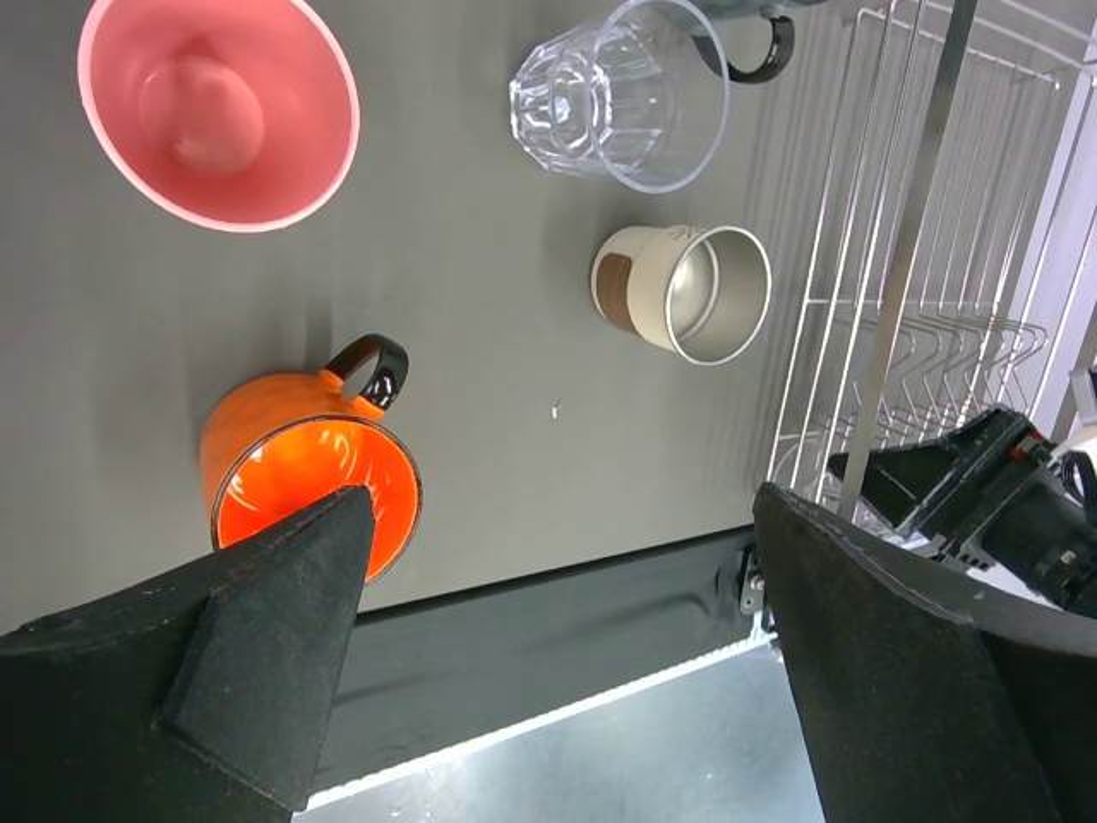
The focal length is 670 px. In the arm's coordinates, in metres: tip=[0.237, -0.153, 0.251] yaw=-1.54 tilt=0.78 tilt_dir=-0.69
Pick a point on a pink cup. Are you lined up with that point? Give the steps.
Pink cup: pixel (223, 102)
Spot straight below the gripper: (314, 329)
Error right in the image ≈ -0.028 m
Error up in the image ≈ 0.105 m
Image right, in the arm's axes = (cos(yaw), sin(yaw)) = (cos(-1.54), sin(-1.54)) = (0.031, -1.000)
Image up, in the arm's axes = (-sin(yaw), cos(yaw)) = (1.000, 0.031)
Move = error right × image right + error up × image up = -0.028 × (0.031, -1.000) + 0.105 × (1.000, 0.031) = (0.104, 0.031) m
Target = tip + move = (0.237, -0.153) + (0.104, 0.031) = (0.341, -0.122) m
Distance to move = √(0.104² + 0.031²) = 0.109 m
Lined up (within 0.02 m)? 0.109 ≥ 0.02, so no
